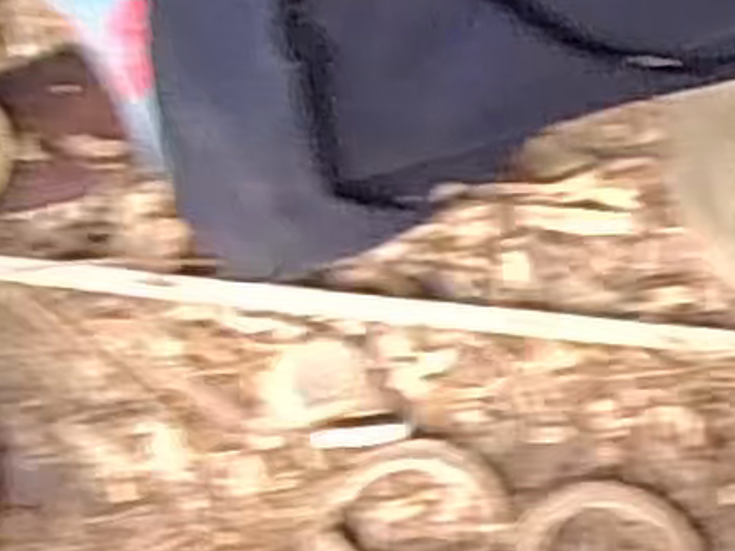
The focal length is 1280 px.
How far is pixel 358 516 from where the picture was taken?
46.7 centimetres

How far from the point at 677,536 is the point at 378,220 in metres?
0.165

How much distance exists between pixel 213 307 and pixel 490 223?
0.119 m

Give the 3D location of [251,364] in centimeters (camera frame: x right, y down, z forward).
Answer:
(-4.5, 3.5, 50.3)

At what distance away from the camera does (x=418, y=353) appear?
0.502 m

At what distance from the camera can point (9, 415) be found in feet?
1.612

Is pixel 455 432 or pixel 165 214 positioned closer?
pixel 455 432

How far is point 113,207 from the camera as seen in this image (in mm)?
539

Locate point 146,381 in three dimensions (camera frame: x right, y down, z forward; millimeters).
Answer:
(-84, 41, 499)

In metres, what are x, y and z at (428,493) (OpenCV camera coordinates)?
(0.023, 0.081, 0.471)

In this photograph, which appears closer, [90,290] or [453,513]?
[453,513]

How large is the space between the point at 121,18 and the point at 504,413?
0.210 metres

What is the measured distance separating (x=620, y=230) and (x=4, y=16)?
28.4 centimetres

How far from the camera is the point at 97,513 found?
1.565 ft

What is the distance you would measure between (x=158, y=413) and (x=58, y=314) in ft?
0.191

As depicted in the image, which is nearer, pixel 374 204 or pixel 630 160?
pixel 374 204

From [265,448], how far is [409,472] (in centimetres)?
5.5

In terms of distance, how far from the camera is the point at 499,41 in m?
0.467

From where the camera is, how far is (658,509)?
1.490ft

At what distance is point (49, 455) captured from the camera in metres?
0.486

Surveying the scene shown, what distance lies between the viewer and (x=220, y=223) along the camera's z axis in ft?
1.654
